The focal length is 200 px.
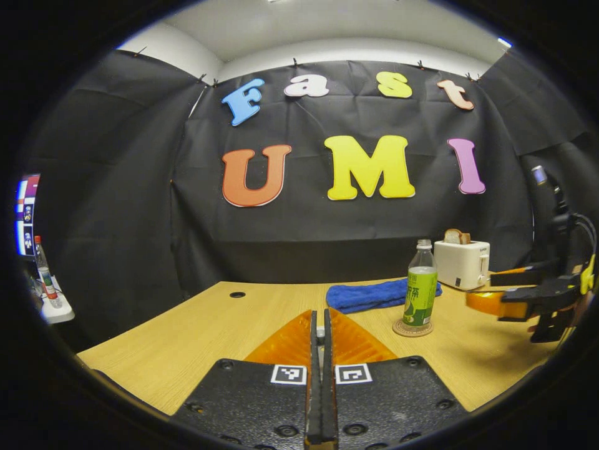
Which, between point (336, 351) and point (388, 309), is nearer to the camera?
point (336, 351)

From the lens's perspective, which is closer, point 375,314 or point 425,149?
point 375,314

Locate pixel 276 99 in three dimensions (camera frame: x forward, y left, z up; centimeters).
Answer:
(77.8, 13.0, 69.0)

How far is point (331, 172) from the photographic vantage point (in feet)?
2.30

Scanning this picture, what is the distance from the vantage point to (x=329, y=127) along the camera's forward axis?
0.71 metres

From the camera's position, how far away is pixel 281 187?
0.72 meters

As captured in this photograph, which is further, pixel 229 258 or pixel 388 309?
pixel 229 258

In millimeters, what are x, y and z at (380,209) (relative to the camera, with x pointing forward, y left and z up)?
(656, -285, 62)

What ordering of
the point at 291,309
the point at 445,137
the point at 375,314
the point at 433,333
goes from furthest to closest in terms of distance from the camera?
1. the point at 445,137
2. the point at 291,309
3. the point at 375,314
4. the point at 433,333

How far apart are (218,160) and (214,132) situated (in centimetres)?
19.9

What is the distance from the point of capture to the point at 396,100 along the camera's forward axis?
66.4 cm

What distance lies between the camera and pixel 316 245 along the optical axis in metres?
0.68

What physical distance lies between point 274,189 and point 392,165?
0.46m

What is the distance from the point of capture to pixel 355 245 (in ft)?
2.16

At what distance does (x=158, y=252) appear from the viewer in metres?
0.66

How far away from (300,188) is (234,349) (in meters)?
0.61

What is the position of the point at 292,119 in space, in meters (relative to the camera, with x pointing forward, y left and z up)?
(0.755, 0.039, 0.523)

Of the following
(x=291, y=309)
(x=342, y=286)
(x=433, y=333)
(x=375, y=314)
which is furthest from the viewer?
(x=342, y=286)

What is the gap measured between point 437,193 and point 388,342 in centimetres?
63.0

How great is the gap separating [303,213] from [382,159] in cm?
38.5

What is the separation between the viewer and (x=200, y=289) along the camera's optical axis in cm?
75.9

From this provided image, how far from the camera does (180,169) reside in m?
0.76

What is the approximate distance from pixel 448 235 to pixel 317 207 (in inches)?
18.53
